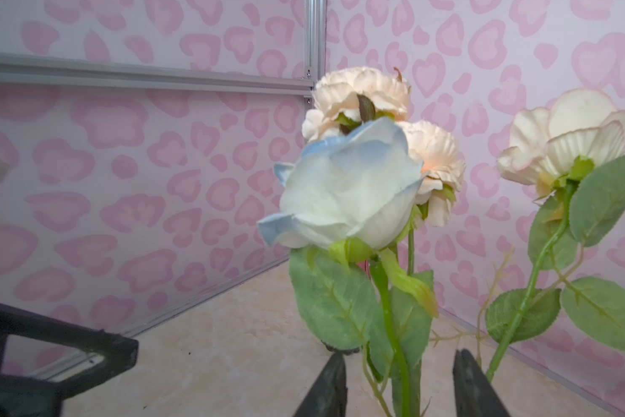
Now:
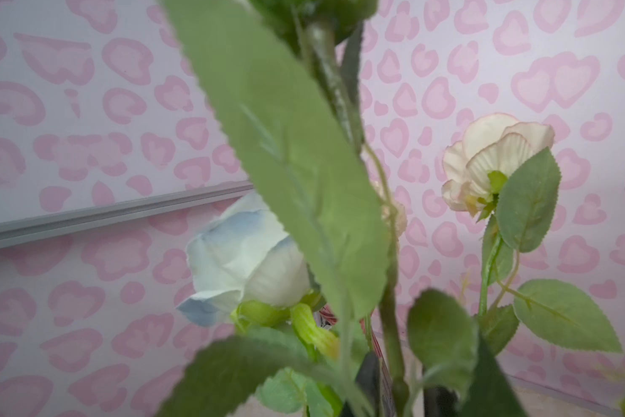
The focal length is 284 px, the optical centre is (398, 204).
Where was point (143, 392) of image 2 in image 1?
[130, 265]
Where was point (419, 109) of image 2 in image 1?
[464, 50]
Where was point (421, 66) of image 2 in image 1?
[480, 0]
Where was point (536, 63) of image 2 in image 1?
[608, 37]
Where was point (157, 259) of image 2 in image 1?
[153, 138]
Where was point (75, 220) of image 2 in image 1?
[66, 71]
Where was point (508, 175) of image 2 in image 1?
[596, 165]
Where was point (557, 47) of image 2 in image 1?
out of view
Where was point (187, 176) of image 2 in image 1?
[194, 54]
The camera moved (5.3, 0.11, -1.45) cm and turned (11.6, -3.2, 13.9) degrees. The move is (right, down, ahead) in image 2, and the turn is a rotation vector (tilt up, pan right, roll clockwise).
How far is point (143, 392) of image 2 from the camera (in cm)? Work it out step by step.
Match in image 1: (130, 265)
Lens distortion: small, but non-square pixels can throw off triangulation
Depth by eye ≈ 52.1 cm
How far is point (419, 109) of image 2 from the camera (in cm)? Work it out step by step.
Match in image 1: (464, 50)
Lens distortion: small, but non-square pixels can throw off triangulation
Depth by eye ≈ 57.5 cm
